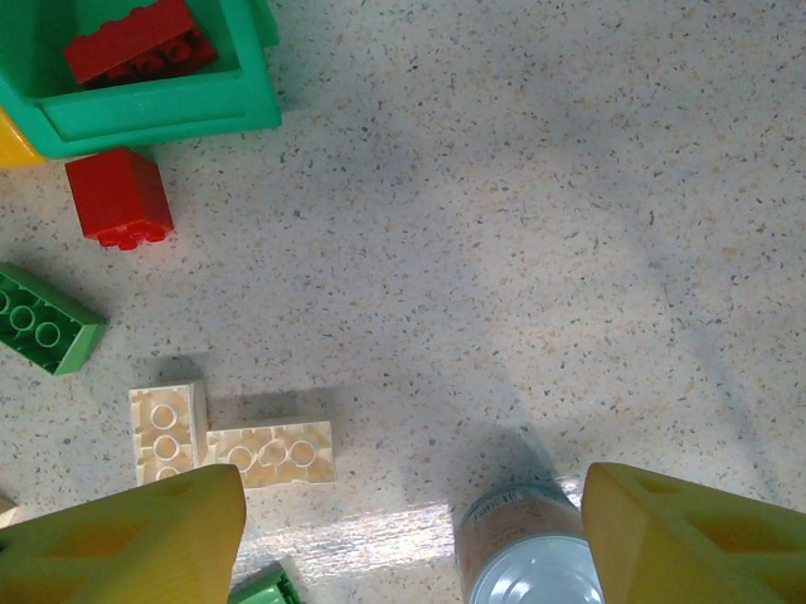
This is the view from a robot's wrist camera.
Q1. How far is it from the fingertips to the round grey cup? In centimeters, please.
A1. approx. 14.5 centimetres

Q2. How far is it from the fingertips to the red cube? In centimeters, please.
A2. approx. 22.3 centimetres

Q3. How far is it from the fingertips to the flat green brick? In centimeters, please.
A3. approx. 24.8 centimetres

